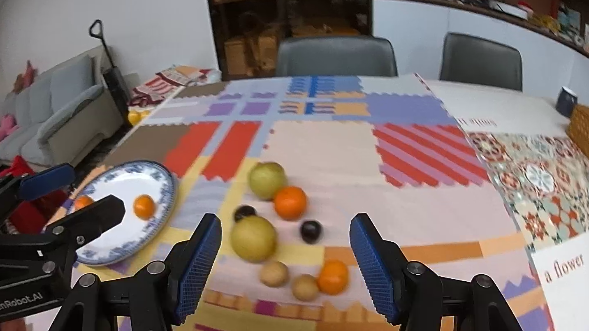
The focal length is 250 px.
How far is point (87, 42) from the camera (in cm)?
164.6
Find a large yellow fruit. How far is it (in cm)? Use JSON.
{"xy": [252, 238], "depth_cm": 23.7}
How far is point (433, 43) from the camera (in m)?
1.008
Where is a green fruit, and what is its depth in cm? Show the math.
Position in the image: (267, 179)
Opposite edges: (253, 193), (279, 165)
Size in pixels = sqrt((279 - 253)^2 + (193 - 165)^2) = 38 px
True size ≈ 4.9 cm
Distance = focal length * true size / size in pixels = 250 * 4.9 / 38 = 32.2 cm
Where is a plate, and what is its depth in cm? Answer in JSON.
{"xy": [160, 173], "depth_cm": 38.0}
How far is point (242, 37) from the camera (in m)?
1.387
